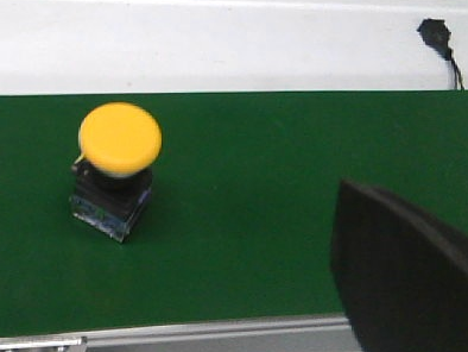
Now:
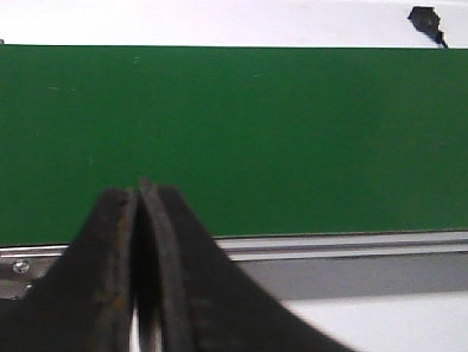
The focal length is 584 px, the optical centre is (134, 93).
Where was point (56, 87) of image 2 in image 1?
[45, 146]
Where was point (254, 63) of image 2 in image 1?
[253, 112]
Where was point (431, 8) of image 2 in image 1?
[442, 21]
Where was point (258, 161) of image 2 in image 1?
[252, 232]
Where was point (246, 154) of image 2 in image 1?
[240, 224]
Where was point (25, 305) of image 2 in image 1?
on the gripper
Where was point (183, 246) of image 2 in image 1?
on the gripper
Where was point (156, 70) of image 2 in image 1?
hidden
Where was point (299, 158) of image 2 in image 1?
[295, 229]
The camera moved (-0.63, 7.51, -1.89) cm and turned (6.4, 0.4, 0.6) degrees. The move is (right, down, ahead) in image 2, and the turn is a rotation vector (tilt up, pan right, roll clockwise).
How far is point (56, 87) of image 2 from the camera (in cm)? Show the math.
In image 1: (45, 146)
Lens distortion: small
Without the rotation = (45, 146) rotated by (-6.4, -0.4, -0.6) degrees = (40, 214)
Shift in y = 214 - 87 = 127 px
Pixels from centre = 214 - 93 = 121 px
Depth = (focal length * move down - pixels from centre * move ahead) / shift = (584 * 7.51 - 121 * (-1.89)) / 127 = (4385.84 - (-228.69)) / 127 = 4614.53 / 127 = 36.3 cm
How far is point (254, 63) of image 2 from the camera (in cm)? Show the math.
In image 1: (253, 112)
Lens distortion: small
Without the rotation = (253, 112) rotated by (-6.4, -0.4, -0.6) degrees = (250, 176)
Shift in y = 176 - 63 = 113 px
Pixels from centre = 176 - 93 = 83 px
Depth = (focal length * move down - pixels from centre * move ahead) / shift = (584 * 7.51 - 83 * (-1.89)) / 113 = (4385.84 - (-156.87)) / 113 = 4542.71 / 113 = 40.2 cm
